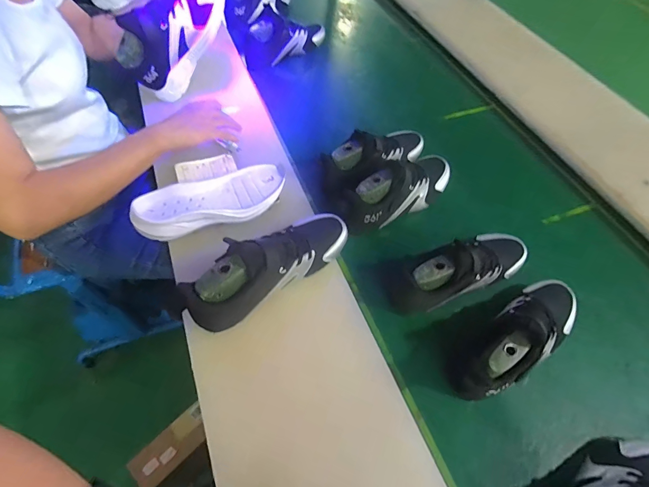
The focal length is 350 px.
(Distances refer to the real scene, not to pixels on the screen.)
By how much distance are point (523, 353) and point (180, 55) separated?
0.742m

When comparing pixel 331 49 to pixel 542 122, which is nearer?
pixel 542 122

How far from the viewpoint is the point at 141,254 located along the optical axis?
0.740 metres

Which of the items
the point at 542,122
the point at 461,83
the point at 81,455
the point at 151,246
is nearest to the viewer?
the point at 151,246

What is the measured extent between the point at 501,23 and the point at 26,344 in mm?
1827

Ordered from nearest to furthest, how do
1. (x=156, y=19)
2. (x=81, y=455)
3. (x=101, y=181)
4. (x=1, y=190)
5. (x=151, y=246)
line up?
(x=1, y=190)
(x=101, y=181)
(x=156, y=19)
(x=151, y=246)
(x=81, y=455)

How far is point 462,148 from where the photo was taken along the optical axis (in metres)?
0.758

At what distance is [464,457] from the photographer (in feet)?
1.472

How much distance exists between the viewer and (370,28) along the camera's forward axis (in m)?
1.026

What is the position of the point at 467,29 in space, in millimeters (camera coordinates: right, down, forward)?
(417, -625, 1020)

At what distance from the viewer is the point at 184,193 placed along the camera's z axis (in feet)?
1.805

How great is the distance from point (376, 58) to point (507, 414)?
89.8 centimetres

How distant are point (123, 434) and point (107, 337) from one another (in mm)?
292

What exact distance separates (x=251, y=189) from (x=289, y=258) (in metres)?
0.180

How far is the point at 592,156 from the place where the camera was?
721 mm

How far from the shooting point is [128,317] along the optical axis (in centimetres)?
107.4

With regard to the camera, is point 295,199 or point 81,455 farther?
point 81,455

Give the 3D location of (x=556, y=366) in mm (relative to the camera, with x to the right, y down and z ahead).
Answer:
(342, 181, 514)

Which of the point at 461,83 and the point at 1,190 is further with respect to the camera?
the point at 461,83

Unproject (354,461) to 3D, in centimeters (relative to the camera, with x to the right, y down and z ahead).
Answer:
(3.5, 25.1, 40.2)

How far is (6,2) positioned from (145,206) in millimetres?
310

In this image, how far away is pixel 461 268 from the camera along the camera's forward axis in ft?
1.609

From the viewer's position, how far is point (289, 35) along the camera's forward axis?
2.831ft
